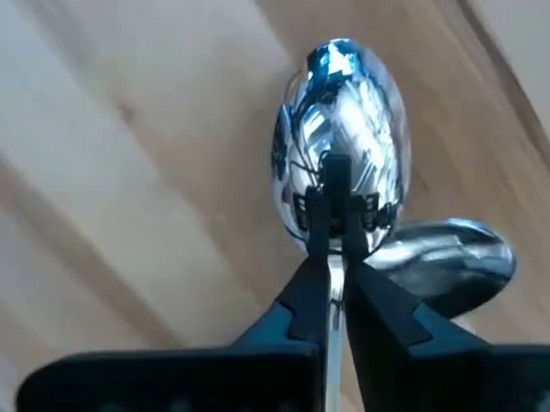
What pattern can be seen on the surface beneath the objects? It has a wood-grain pattern with lighter and darker bands.
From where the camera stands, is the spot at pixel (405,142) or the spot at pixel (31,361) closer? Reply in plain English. Pretty sure it's the spot at pixel (405,142).
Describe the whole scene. A dark gripper reaches in from the bottom of the view towards two shiny metal spoons. One spoon's bowl is straight ahead of the gripper and the other's lies to the right, both on a light wooden surface.
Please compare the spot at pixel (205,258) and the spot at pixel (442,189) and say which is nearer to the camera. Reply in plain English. That would be the spot at pixel (442,189).
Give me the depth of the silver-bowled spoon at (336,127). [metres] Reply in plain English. Its depth is about 0.085 meters.
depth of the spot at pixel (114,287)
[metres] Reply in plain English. Depth: 0.133 meters.
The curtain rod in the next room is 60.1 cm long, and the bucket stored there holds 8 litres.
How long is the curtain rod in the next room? The curtain rod is 60.1 cm long.
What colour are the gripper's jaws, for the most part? Mostly black
